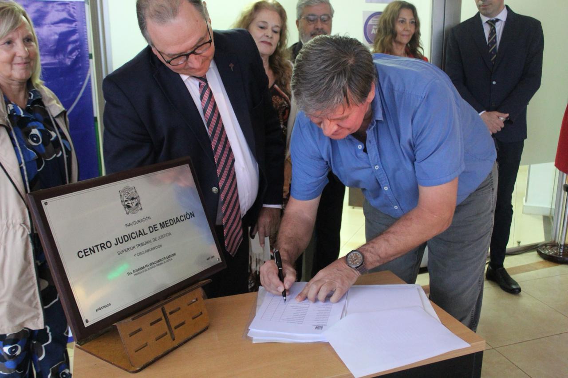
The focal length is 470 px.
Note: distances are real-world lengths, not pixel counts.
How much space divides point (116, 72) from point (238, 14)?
1133 mm

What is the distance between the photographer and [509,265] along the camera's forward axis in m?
3.55

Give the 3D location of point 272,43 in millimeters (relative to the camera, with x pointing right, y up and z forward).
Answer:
(-58, 713, 2293)

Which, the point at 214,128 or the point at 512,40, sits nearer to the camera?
the point at 214,128

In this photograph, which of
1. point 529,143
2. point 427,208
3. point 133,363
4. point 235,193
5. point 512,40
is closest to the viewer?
point 133,363

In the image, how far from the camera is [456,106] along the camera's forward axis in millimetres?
1401

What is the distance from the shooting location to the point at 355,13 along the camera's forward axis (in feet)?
10.1

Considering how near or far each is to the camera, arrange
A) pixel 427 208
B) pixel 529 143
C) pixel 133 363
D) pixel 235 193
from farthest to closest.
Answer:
pixel 529 143 > pixel 235 193 > pixel 427 208 > pixel 133 363

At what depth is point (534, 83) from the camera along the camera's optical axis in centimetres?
299

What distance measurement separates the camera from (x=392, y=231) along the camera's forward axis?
140cm

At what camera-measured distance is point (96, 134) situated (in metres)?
2.47

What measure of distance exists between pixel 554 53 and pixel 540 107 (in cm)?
39

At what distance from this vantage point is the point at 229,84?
5.38ft

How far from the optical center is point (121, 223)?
3.55 feet

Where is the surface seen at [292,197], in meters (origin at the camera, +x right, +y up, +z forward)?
(0.03, -0.03, 1.63)

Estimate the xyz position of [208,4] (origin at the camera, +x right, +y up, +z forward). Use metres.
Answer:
(-0.43, 1.04, 2.65)

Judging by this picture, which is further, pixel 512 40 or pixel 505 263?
pixel 505 263

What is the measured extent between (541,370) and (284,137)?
1.67m

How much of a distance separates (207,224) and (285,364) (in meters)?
0.42

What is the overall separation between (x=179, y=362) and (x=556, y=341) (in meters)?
2.23

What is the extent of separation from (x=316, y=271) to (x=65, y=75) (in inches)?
69.0

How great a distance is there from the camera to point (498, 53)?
9.73 feet

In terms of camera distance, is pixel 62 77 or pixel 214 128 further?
pixel 62 77
